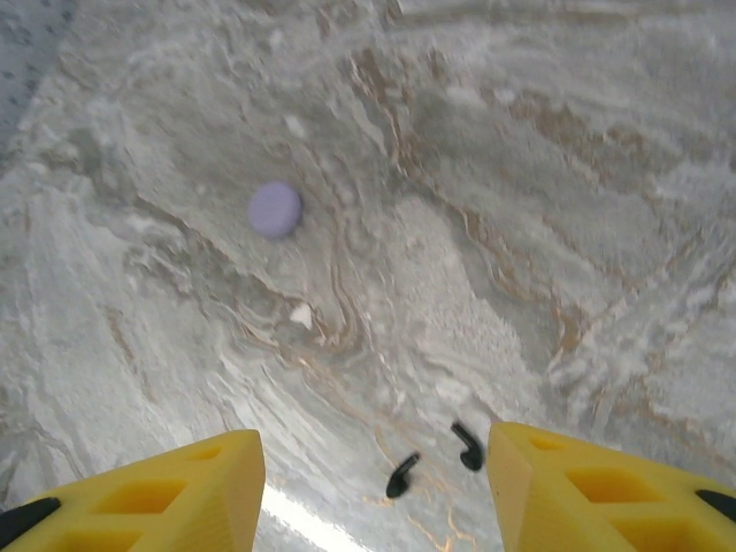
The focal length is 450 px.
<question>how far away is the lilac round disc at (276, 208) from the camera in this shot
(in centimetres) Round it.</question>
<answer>38 cm.</answer>
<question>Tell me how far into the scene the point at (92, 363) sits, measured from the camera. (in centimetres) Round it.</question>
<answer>44 cm.</answer>
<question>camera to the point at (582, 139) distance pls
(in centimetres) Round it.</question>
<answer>32 cm.</answer>
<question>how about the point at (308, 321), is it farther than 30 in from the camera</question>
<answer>No.</answer>
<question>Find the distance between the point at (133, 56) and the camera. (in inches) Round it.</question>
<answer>21 in.</answer>
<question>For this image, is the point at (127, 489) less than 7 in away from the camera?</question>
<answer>Yes.</answer>
